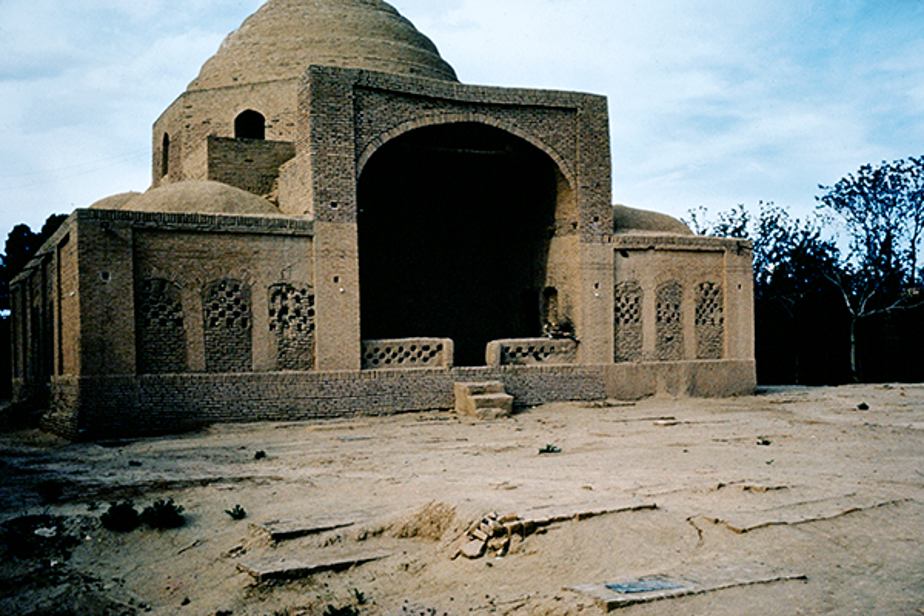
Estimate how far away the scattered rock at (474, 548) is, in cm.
657.8
